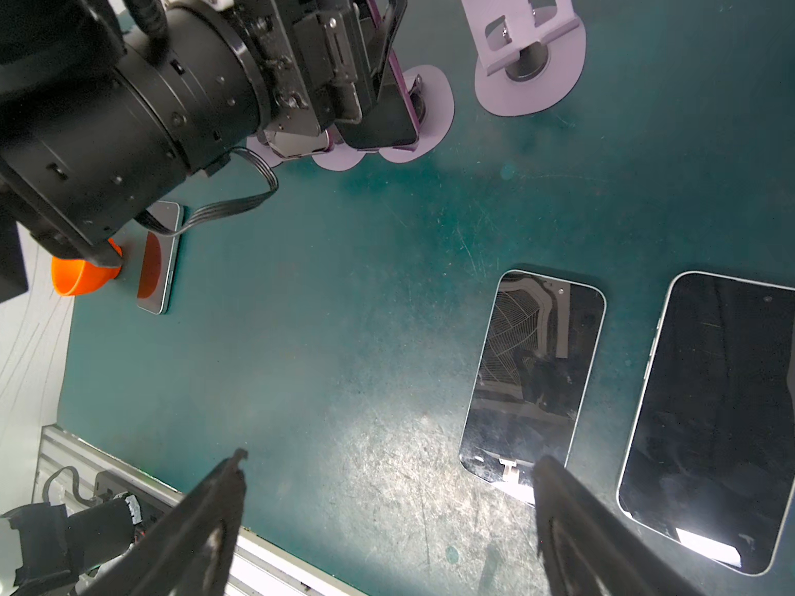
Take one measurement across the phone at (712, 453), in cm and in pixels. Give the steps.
True size ≈ 14.8 cm
Edges: (686, 546), (761, 282)
Apparent size = √((761 − 686)² + (546 − 282)²) = 274 px
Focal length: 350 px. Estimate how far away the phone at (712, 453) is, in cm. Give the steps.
Distance from the camera = focal length × true size / apparent size = 350 × 14.8 / 274 = 18.9 cm
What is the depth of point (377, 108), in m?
0.26
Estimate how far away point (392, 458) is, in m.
0.30
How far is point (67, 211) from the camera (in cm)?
12.4
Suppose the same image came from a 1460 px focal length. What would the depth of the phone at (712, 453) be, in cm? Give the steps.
Distance from the camera = focal length × true size / apparent size = 1460 × 14.8 / 274 = 78.9 cm
